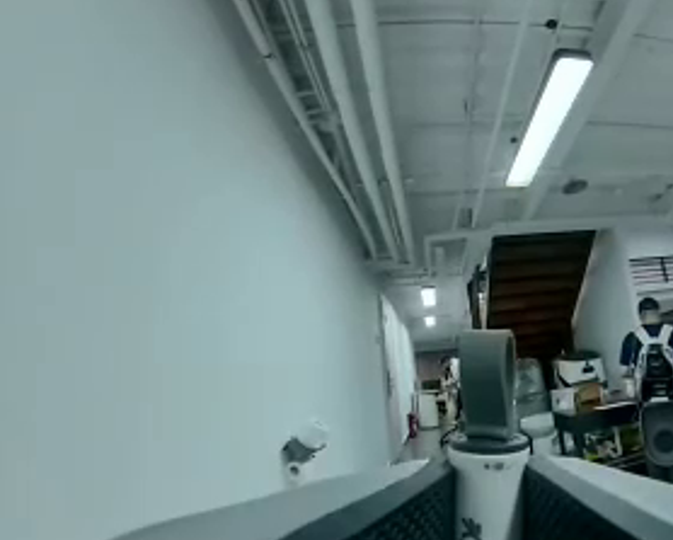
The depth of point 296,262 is 201.8 centimeters.
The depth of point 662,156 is 226.4 centimeters.
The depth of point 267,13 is 148.9 centimeters.
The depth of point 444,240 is 344.5 centimeters.
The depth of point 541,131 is 173.2 centimeters.
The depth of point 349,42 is 176.5 centimeters.
